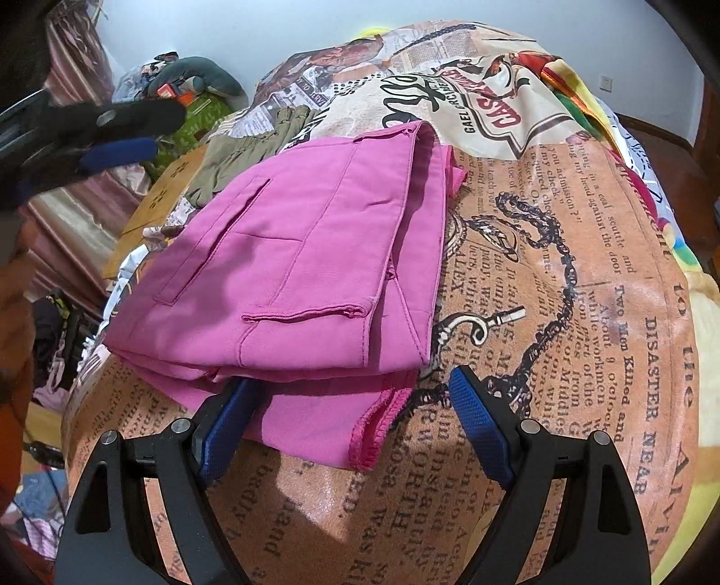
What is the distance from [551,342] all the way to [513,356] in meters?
0.03

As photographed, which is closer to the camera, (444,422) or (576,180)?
(444,422)

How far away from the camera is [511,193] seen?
0.719 feet

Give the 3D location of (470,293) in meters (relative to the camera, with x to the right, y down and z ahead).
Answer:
(0.062, -0.003, 0.136)

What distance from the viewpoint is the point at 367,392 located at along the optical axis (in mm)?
108

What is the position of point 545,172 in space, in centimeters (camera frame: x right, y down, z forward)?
(18.0, -11.8, 19.2)

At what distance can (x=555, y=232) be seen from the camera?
177 mm

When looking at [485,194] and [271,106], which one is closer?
[485,194]

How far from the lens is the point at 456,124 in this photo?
9.84 inches

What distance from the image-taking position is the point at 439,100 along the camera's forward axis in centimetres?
25.9

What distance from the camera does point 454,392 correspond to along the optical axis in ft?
0.33

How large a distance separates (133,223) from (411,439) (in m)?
0.96

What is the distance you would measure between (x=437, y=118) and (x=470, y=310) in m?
0.24

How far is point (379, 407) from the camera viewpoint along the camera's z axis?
102 mm

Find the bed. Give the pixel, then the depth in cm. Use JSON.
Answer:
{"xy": [585, 315], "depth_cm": 13.4}

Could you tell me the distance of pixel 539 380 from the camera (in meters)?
0.12

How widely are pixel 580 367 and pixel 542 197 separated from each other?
15.9 centimetres

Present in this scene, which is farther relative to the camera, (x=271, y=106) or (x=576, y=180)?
(x=271, y=106)
